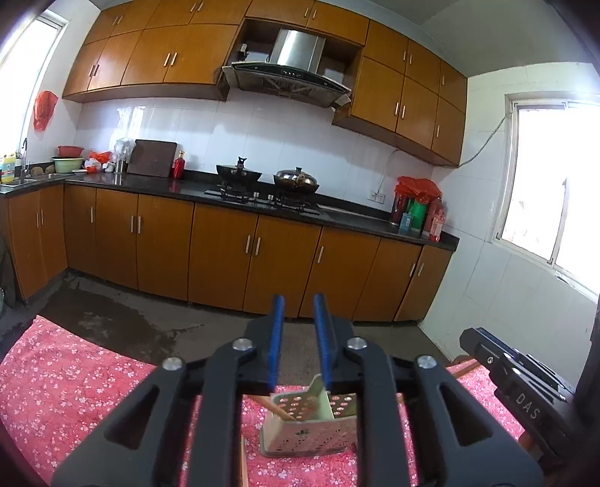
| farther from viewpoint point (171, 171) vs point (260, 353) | point (171, 171) |
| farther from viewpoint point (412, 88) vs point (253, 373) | point (412, 88) |
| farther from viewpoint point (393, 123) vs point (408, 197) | point (408, 197) |
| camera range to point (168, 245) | 1.24 m |
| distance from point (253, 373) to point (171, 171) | 1.90 m |
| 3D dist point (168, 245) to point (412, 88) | 2.08 m |
